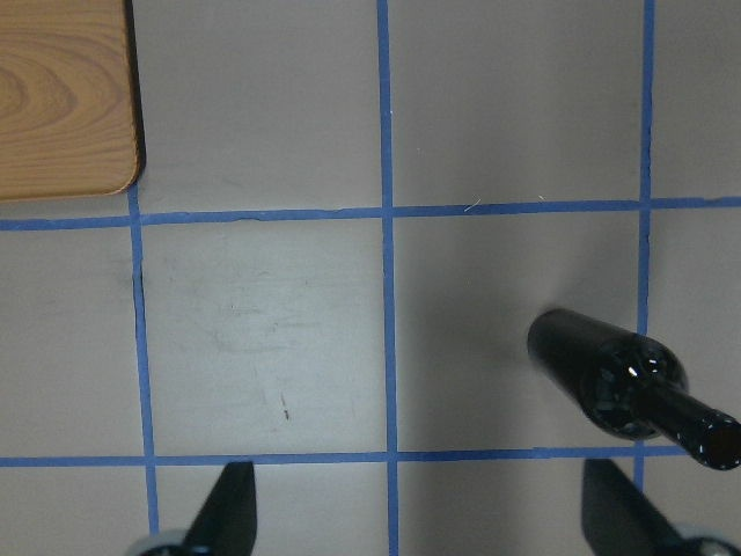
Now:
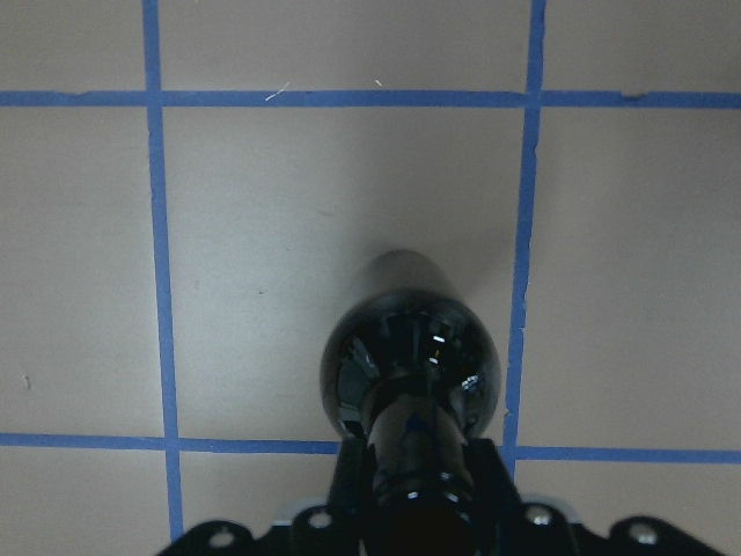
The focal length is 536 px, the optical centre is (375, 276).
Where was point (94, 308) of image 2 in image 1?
[339, 358]
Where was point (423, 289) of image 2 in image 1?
[628, 335]
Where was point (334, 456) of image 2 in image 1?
[511, 460]
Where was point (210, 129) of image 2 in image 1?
[425, 231]
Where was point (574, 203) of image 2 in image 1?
[676, 272]
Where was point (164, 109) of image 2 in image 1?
[394, 219]
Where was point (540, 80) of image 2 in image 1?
[649, 192]
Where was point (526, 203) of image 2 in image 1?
[643, 273]
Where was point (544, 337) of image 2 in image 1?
hidden
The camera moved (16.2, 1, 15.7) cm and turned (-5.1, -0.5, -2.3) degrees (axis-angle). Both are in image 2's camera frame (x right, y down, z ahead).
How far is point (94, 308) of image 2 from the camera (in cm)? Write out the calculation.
Same point in image 1: (339, 358)
Lens distortion: small
With the camera's turn undone = (339, 358) rotated by (5.1, 0.5, 2.3) degrees = (342, 308)
Parallax in x = 342 - 94 = 248 px
Pixels from centre = 342 - 375 = -33 px
Depth = (focal length * move right - pixels from centre * move ahead) / parallax = (536 * 16.2 - (-33) * 15.7) / 248 = (8683.2 - (-518.1)) / 248 = 9201.3 / 248 = 37.1 cm
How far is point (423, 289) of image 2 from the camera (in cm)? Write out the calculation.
Same point in image 1: (628, 335)
Lens distortion: small
With the camera's turn undone = (628, 335) rotated by (5.1, 0.5, 2.3) degrees = (630, 297)
Parallax in x = 630 - 423 = 207 px
Pixels from centre = 630 - 375 = 255 px
Depth = (focal length * move right - pixels from centre * move ahead) / parallax = (536 * 16.2 - 255 * 15.7) / 207 = (8683.2 - 4003.5) / 207 = 4679.7 / 207 = 22.6 cm
